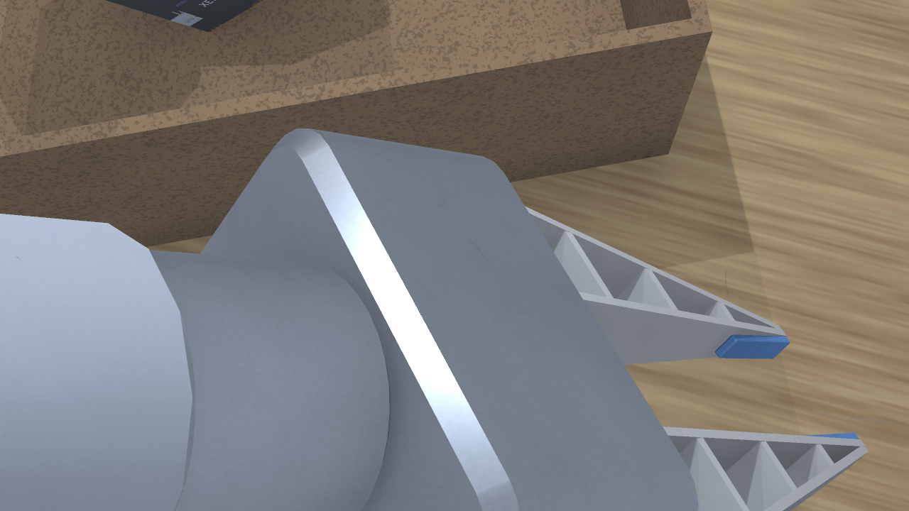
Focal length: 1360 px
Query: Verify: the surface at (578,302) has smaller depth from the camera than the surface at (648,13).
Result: Yes.
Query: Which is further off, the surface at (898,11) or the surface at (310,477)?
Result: The surface at (898,11).
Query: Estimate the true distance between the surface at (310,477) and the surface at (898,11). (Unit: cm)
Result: 44.3 cm.
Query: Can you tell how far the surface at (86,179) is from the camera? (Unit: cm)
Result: 47.8 cm.
